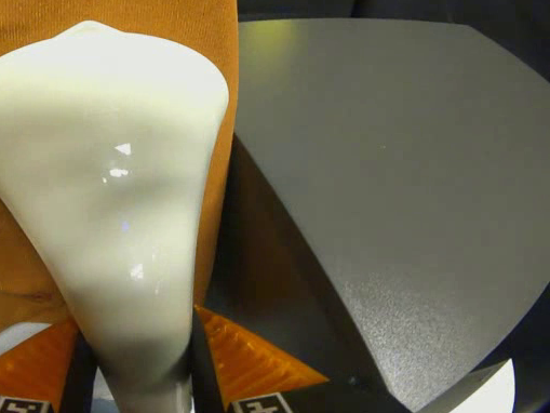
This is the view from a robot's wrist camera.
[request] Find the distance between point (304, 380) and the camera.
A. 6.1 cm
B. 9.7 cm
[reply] B.
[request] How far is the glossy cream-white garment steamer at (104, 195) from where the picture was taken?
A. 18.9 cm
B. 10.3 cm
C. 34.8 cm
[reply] B.
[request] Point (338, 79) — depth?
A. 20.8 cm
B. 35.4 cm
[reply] A.
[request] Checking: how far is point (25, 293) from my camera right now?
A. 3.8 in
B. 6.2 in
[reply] B.
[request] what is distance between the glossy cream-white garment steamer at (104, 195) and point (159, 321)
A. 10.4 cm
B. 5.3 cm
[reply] B.
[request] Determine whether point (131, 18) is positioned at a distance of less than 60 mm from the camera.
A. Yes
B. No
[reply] B.
